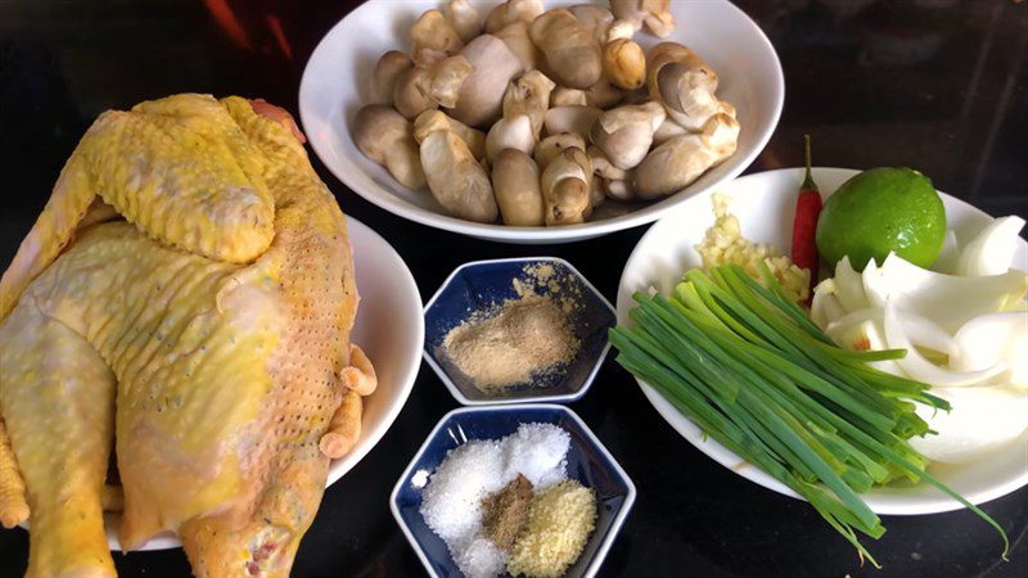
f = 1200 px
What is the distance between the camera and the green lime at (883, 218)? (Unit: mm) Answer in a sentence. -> The depth is 504 mm.
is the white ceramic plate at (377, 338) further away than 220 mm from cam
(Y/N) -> Y.
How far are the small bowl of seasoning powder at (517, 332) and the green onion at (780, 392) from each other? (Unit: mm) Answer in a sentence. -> It's about 119 mm.
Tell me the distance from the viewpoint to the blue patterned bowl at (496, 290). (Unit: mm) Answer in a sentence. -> The blue patterned bowl at (496, 290) sits about 540 mm away.
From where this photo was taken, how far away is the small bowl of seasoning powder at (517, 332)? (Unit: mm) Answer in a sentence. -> I'd say 523 mm.
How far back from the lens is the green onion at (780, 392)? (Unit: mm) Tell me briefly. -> Around 463 mm.
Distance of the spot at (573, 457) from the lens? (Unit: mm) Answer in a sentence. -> It's about 474 mm away.
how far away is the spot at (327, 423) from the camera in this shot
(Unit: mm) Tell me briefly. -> Roughly 441 mm.
